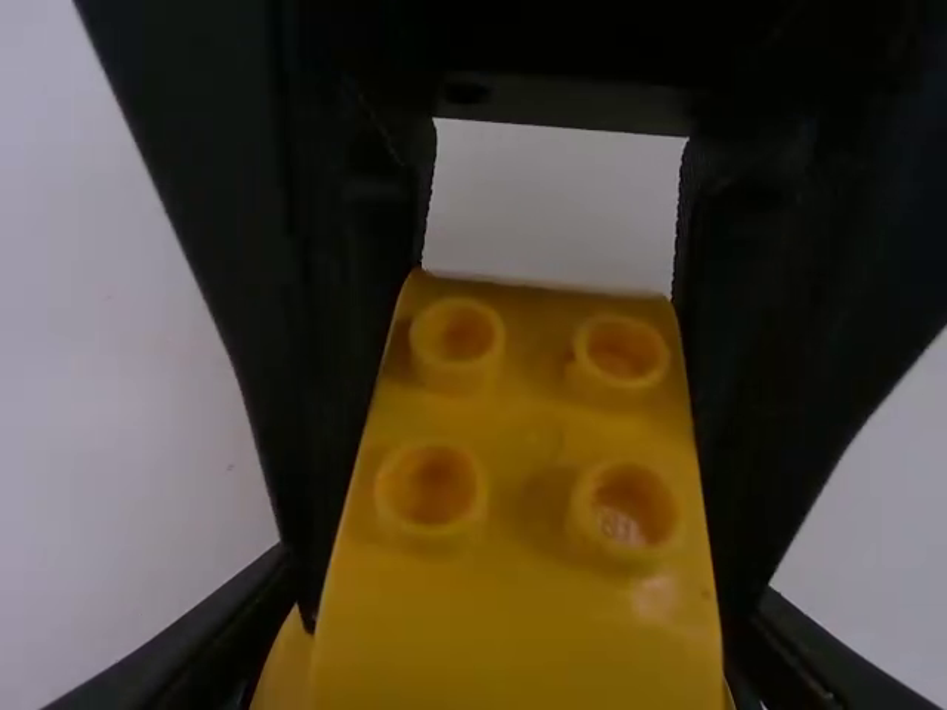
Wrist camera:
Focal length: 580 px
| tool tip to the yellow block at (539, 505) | 2 in |
